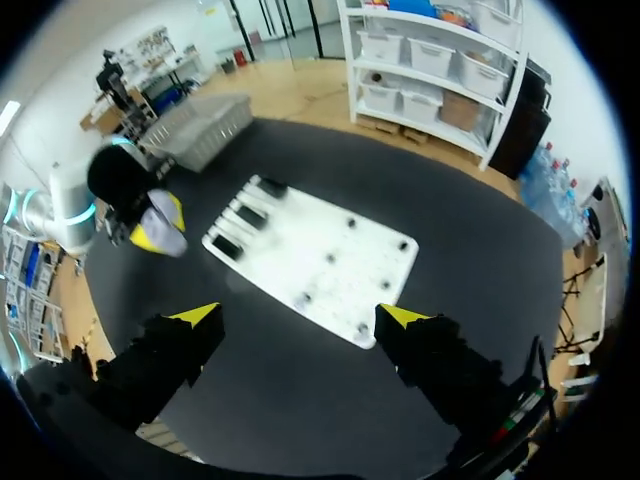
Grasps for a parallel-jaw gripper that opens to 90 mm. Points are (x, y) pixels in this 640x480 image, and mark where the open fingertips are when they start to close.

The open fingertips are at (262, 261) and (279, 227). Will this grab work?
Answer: No

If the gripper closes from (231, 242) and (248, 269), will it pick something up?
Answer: No

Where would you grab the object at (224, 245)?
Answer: [[224, 262], [239, 239]]

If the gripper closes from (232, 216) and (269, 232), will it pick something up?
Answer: Yes

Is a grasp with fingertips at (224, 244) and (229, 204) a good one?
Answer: No

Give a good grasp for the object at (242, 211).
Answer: [[244, 230], [260, 209]]

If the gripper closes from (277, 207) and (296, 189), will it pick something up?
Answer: No

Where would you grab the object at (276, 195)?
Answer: [[254, 189], [295, 191]]

